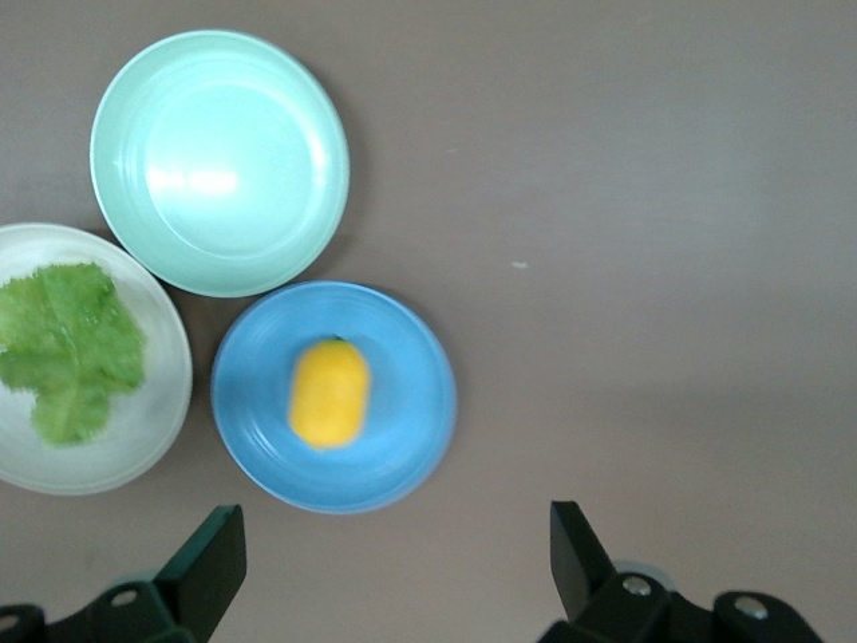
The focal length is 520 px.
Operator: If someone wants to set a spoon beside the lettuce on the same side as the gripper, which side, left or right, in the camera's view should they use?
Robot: Right.
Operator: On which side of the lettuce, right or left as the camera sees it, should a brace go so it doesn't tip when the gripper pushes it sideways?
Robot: Left.
